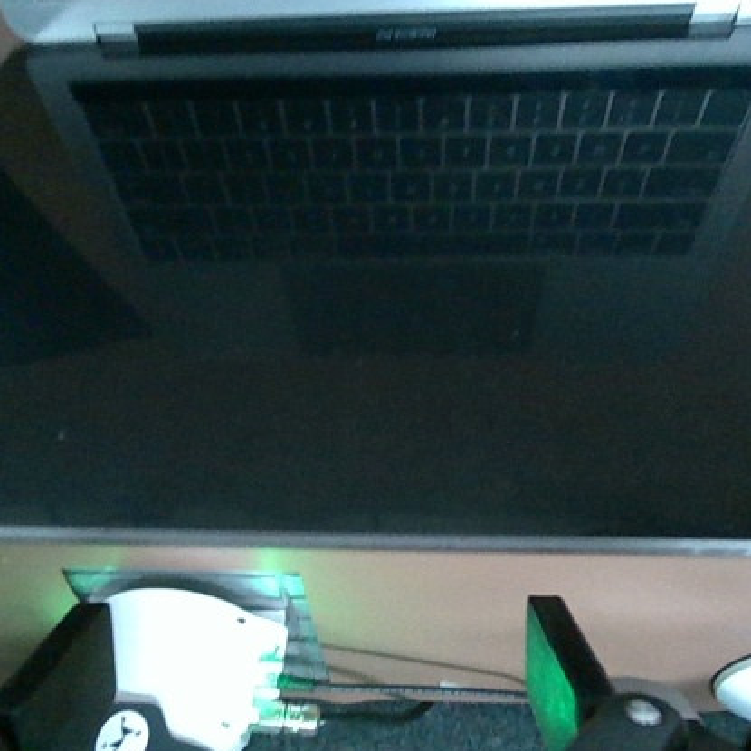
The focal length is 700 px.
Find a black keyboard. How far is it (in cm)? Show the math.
Position in the image: (601, 161)
Endpoints: (113, 178), (726, 161)
Apparent span = sqrt((726 - 113)^2 + (178 - 161)^2) = 613 px
True span: about 17.3 cm
Distance = focal length * true span / apparent span = 700 * 17.3 / 613 = 19.8 cm
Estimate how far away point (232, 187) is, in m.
0.198
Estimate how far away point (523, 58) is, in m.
0.239
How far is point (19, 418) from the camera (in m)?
0.144
